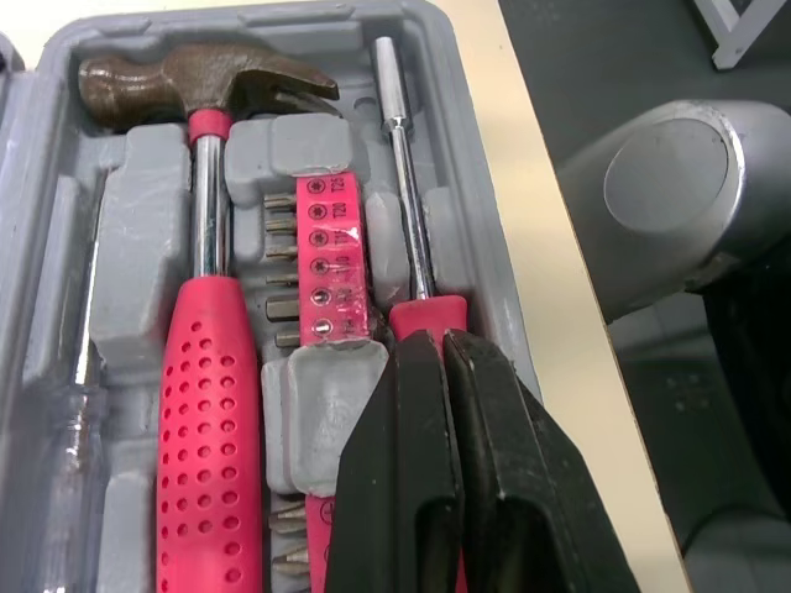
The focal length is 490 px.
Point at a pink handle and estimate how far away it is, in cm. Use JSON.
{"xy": [210, 466], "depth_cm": 9.7}
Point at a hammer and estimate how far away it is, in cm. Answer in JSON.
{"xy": [204, 83], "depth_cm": 13.4}
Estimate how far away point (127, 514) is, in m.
0.10
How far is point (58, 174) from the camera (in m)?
0.12
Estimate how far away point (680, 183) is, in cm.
21.3
